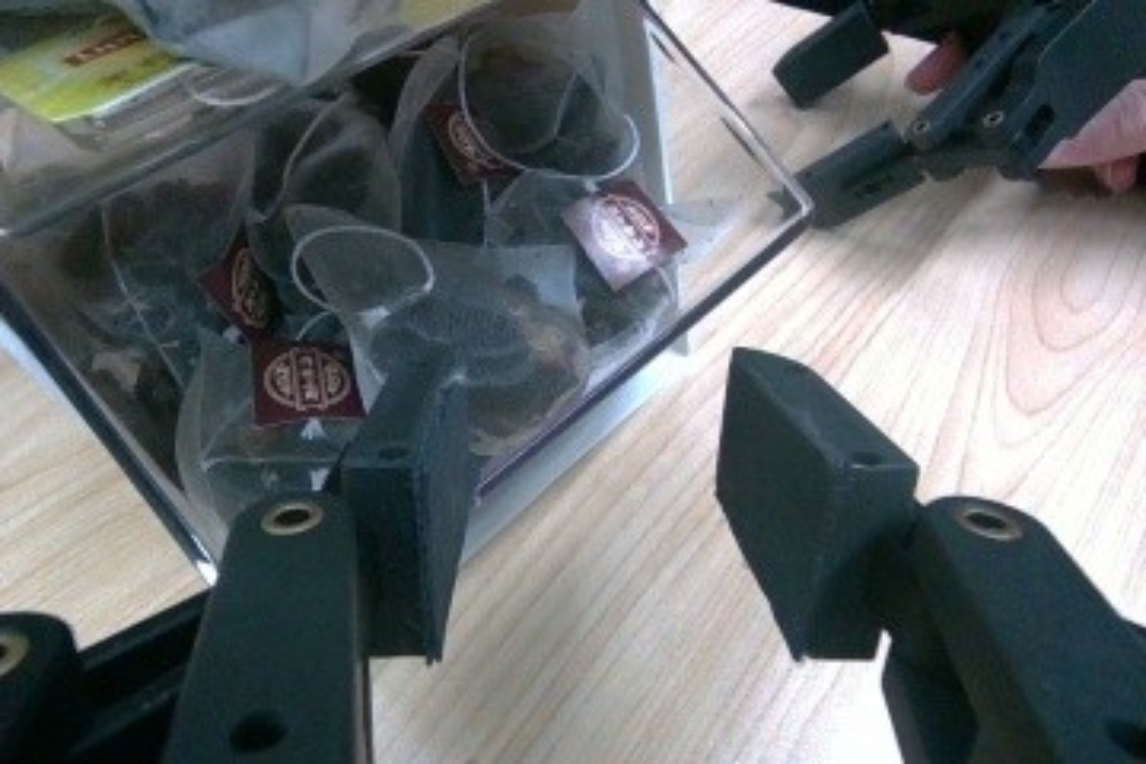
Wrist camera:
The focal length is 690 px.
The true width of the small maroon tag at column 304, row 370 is 0.017 m.
